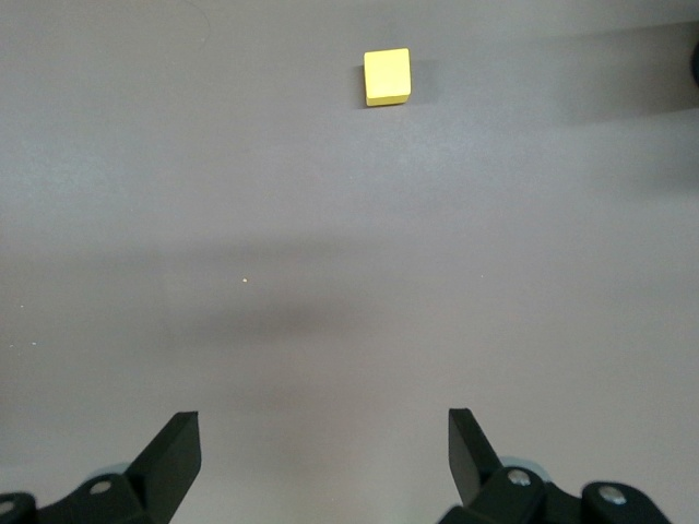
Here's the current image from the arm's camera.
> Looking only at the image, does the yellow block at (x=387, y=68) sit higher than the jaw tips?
Yes.
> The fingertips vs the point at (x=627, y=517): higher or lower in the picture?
In the picture, the fingertips appear higher than the point at (x=627, y=517).
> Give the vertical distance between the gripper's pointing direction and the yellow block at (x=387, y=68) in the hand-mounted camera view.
239 millimetres up in the tool frame.
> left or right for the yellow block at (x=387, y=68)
Right, I think.
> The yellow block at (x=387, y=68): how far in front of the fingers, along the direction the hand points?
The yellow block at (x=387, y=68): 331 millimetres.
